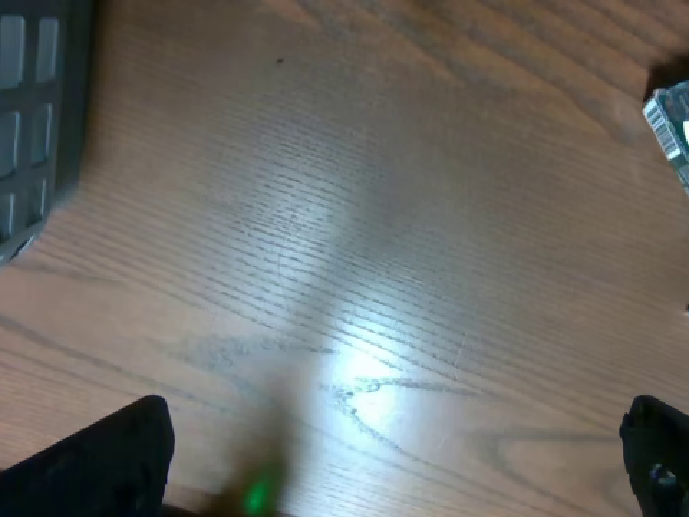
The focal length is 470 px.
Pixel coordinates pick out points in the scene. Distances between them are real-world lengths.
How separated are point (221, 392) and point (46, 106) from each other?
20.1 cm

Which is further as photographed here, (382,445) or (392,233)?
(382,445)

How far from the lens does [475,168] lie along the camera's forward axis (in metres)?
0.251

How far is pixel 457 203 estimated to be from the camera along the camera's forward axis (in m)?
0.260

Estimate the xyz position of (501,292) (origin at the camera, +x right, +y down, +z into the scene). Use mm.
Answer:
(97, 21, 277)

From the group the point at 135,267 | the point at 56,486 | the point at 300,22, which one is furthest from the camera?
the point at 135,267

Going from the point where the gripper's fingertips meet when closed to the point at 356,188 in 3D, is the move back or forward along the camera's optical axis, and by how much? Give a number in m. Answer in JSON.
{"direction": "forward", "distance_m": 0.169}

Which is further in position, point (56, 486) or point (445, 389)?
point (445, 389)

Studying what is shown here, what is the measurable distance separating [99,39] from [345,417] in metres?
0.267

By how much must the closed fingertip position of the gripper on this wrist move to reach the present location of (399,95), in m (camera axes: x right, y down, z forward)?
(0.020, -0.119, 0.146)

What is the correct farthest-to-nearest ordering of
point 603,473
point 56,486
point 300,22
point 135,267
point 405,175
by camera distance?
point 603,473, point 135,267, point 405,175, point 300,22, point 56,486

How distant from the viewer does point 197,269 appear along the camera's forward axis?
29.5 centimetres

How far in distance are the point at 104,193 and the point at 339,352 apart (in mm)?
169

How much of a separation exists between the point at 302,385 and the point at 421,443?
9.6 cm

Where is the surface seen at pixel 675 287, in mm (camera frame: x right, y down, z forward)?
(201, 18, 263)

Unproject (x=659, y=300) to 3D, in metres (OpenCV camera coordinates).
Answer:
(0.194, 0.026, 0.267)

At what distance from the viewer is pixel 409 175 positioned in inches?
10.11

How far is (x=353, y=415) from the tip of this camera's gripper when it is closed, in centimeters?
24.4

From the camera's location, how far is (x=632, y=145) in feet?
0.772

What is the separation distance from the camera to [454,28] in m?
0.226

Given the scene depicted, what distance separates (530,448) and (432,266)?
16.2cm

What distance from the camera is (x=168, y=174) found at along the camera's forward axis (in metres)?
0.273

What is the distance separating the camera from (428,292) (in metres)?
0.283

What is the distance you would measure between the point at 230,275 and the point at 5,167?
0.405ft

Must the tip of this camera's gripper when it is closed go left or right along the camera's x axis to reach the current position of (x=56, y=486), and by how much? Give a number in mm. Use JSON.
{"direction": "left", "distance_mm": 49}

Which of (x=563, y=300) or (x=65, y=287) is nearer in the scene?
(x=563, y=300)

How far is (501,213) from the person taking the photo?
259mm
